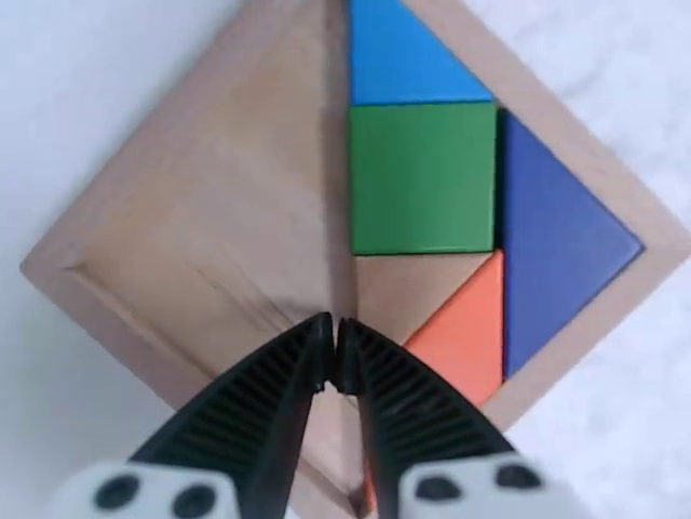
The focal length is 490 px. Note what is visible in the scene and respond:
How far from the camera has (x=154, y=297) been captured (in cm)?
12.5

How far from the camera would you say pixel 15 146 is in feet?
0.398

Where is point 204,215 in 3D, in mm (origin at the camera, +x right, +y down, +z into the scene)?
(-38, -11, 122)

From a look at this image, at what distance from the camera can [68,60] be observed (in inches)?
4.68

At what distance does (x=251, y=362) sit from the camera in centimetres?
10.3

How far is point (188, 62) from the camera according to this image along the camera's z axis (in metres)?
0.120

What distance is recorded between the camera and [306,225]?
0.123 m

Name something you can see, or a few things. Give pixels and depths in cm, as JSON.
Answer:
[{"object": "green square", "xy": [423, 178], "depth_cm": 11.4}, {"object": "orange triangle", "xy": [464, 325], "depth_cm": 12.0}, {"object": "dark blue triangle", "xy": [556, 249], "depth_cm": 11.8}, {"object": "light blue triangle", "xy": [405, 55], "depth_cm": 11.2}, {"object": "wooden tray", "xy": [163, 231], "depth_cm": 12.3}]

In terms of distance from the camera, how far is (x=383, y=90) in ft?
0.368

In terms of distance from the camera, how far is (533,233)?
11.8cm

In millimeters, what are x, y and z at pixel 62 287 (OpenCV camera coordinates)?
(-73, 7, 121)

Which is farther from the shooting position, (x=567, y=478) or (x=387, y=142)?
(x=567, y=478)

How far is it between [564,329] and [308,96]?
0.085 metres

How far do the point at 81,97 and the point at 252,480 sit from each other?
3.94 inches

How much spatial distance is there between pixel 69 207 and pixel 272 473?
3.27 inches

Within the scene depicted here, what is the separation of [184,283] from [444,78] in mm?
81
